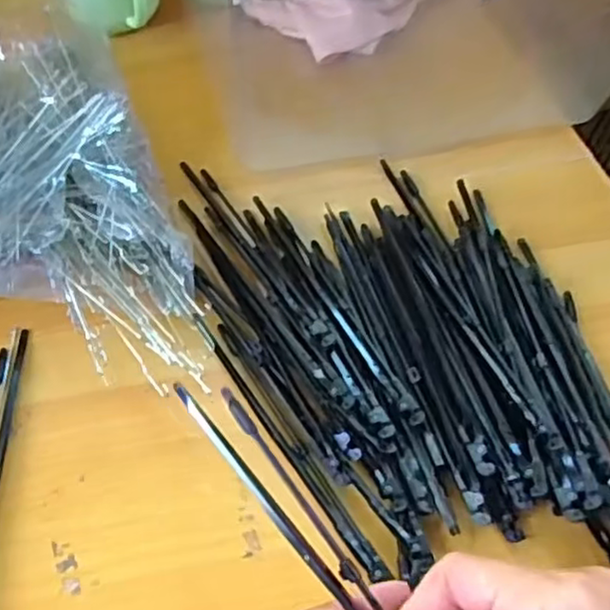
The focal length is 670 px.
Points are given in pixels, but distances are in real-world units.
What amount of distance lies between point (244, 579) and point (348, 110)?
0.35 m

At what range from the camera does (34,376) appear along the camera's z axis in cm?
35.9

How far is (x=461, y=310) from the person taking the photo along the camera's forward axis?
1.332 feet

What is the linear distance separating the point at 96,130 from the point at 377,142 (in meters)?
0.20

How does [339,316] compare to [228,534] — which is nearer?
[228,534]

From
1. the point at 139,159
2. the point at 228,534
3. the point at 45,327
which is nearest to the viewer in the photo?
the point at 228,534

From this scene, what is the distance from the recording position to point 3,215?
0.38 m

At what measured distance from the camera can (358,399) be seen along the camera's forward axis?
35.5 centimetres

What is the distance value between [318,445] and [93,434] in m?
0.12

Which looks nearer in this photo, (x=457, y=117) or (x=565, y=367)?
(x=565, y=367)

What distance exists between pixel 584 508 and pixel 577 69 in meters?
0.34

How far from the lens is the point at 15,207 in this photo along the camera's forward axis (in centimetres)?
37.8

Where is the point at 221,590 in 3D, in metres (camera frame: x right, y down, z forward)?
(-0.040, 0.137, 0.302)

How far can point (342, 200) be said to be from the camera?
467mm

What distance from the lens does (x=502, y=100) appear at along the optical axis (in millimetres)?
542

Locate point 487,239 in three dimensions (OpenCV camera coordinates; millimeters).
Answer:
(107, -35, 452)

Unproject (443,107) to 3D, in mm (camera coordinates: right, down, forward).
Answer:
(92, -135, 535)

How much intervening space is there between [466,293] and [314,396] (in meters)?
0.12

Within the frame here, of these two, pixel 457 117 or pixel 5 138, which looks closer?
pixel 5 138

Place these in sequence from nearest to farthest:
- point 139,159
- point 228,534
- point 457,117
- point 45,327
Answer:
point 228,534 < point 45,327 < point 139,159 < point 457,117

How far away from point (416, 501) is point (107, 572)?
15.5 cm

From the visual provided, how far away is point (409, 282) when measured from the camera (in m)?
0.42

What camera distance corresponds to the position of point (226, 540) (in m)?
0.32
